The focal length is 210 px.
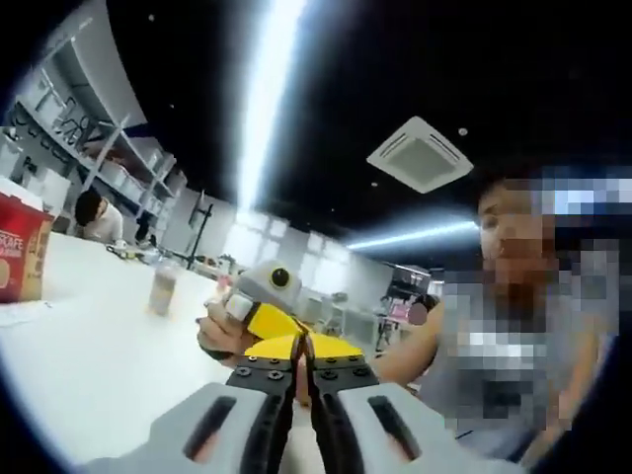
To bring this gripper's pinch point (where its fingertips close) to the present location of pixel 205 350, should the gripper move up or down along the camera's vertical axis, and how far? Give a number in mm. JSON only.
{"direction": "down", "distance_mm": 89}

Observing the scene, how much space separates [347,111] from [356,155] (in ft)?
2.297

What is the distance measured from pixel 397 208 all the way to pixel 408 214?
0.239 m

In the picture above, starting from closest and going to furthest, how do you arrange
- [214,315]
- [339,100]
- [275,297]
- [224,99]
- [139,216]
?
[214,315] → [275,297] → [339,100] → [224,99] → [139,216]

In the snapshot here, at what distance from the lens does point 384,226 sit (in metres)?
4.081

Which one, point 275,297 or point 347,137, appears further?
point 347,137

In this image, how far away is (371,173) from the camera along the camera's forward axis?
260.2 centimetres

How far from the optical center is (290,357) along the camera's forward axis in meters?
0.078

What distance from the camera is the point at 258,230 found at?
16.805 feet

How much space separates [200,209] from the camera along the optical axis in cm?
193.7

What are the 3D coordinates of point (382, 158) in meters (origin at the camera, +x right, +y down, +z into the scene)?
(0.797, -0.861, 2.033)

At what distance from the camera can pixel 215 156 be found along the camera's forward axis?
3.315m

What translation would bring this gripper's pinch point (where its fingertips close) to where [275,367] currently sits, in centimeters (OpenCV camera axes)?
(-1.1, 0.0, -5.5)

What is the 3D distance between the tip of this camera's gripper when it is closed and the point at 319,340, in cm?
3.1

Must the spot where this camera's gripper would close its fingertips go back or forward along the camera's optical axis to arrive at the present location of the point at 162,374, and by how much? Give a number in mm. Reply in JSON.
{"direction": "forward", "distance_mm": 98}

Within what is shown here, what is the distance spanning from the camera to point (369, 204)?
3.435 meters

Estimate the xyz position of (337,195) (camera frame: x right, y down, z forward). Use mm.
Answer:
(486, -741, 3493)

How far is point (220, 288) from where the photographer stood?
1340 millimetres

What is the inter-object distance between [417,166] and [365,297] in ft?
14.536

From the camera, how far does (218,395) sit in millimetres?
47

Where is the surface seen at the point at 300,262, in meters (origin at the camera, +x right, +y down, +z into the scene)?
(-0.209, 0.611, 5.339)

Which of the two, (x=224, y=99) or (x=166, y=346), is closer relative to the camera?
(x=166, y=346)

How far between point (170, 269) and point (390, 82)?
1.856m

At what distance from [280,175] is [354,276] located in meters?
3.502

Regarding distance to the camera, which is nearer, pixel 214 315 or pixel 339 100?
pixel 214 315

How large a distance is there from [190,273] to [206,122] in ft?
7.213

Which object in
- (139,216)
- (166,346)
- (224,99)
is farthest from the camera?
(139,216)
